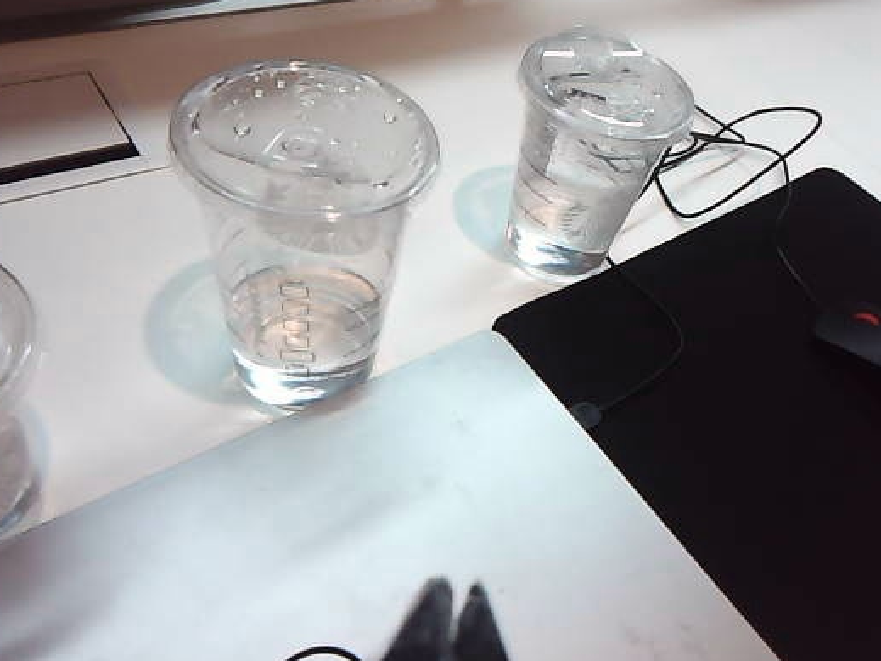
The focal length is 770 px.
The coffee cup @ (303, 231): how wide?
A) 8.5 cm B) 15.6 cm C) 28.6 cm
A)
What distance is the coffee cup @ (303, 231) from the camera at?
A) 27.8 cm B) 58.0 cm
A)
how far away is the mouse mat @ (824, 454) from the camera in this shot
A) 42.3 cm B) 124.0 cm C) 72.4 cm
A)
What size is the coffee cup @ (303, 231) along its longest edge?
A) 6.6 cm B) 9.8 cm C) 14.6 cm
C)
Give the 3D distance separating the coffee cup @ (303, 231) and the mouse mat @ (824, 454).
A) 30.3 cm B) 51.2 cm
A)
